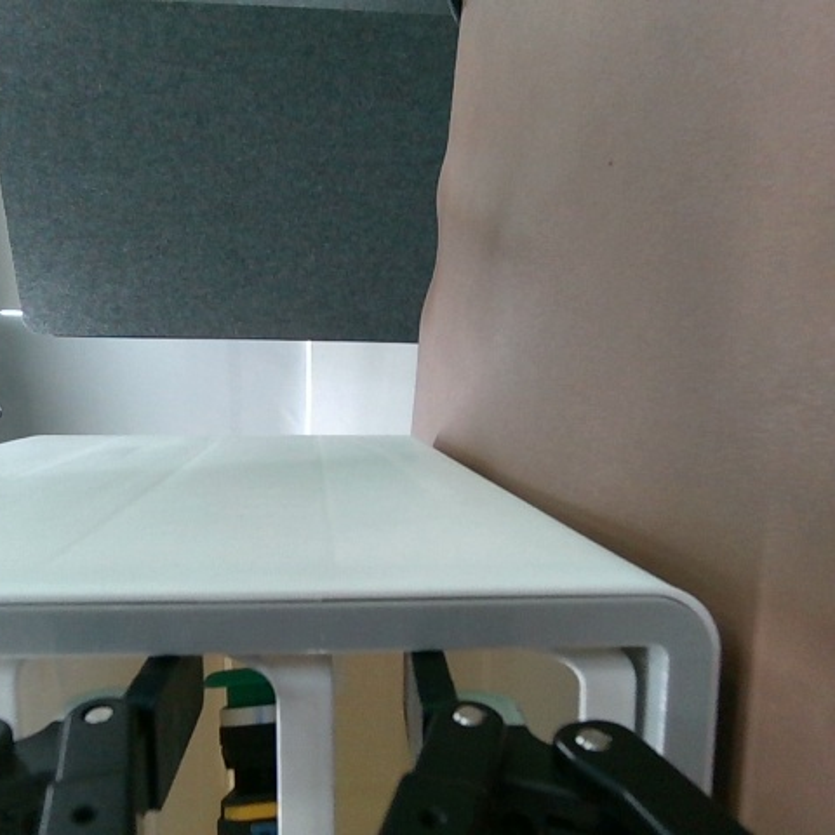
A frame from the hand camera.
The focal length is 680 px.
Need the left-right offset of the green-capped button near 239,698 wrt the fingertips. [cm] Use signs: + is right.

-2.3

please estimate depth for the green-capped button near 239,698
[cm]

22.2

